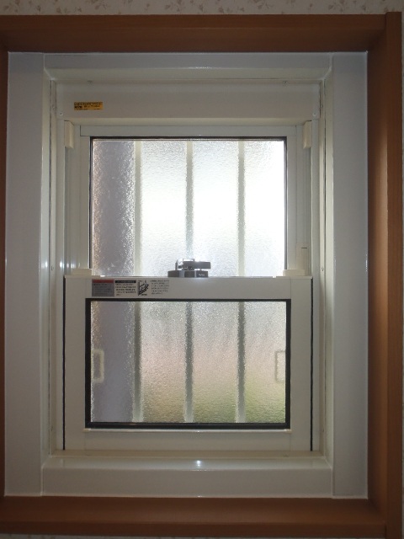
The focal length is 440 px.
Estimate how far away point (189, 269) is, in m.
0.947
